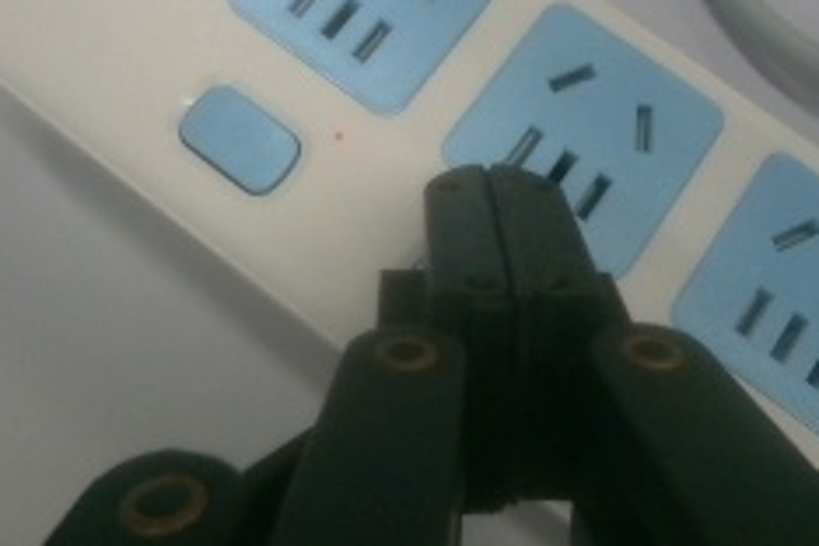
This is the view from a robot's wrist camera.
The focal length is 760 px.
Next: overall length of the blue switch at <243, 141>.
Estimated 1.8 cm.
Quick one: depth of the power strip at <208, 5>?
Roughly 12.2 cm from the viewpoint.
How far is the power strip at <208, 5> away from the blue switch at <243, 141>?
Approximately 2.4 cm.
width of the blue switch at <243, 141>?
Roughly 1.1 cm.
